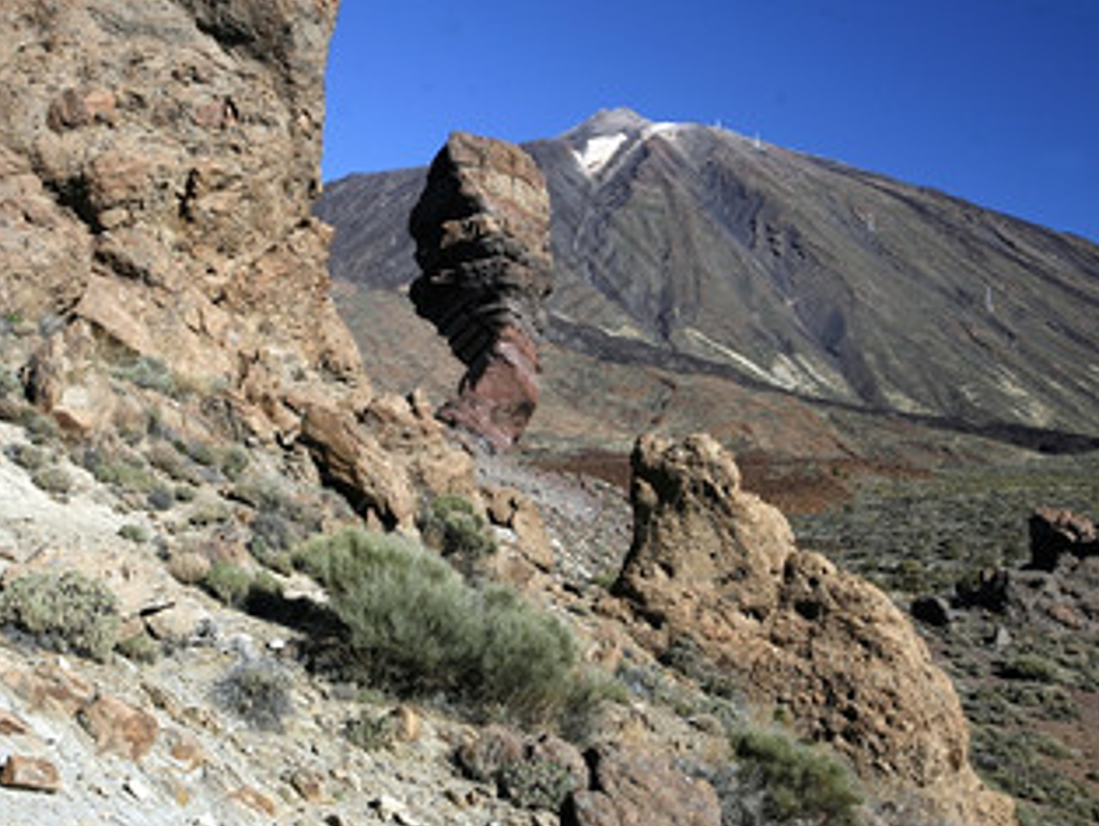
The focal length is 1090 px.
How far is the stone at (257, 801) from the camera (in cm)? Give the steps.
Endpoints: (231, 789), (277, 812)
Actual size ≈ 20.3 cm
Size in pixels = √((277 − 231)² + (812 − 789)²) = 51 px
Depth = focal length × actual size / size in pixels = 1090 × 20.3 / 51 = 433.9 cm
